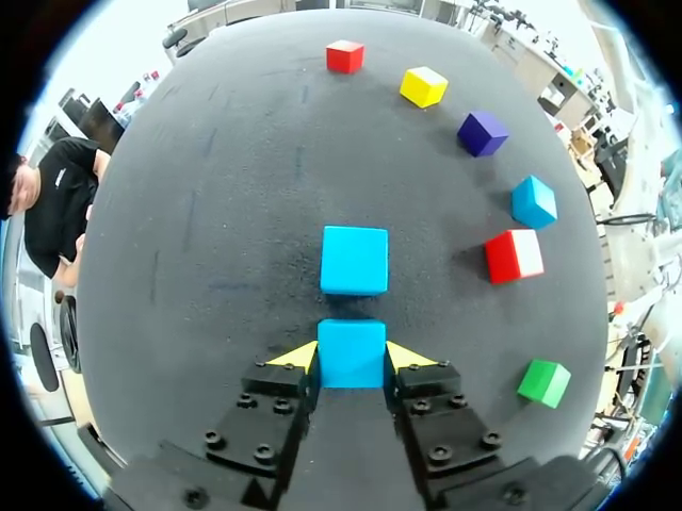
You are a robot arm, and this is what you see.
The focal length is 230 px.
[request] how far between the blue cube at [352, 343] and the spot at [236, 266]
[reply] 87 millimetres.
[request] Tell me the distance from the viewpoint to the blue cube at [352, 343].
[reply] 96 millimetres.
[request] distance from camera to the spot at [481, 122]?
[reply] 133 millimetres.
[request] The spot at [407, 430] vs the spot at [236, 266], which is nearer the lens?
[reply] The spot at [407, 430].
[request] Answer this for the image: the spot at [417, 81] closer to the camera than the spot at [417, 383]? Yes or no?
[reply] No.
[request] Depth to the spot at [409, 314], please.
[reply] 128 millimetres.
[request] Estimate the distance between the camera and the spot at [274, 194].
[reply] 141 millimetres.
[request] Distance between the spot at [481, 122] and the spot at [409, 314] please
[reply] 160 millimetres.
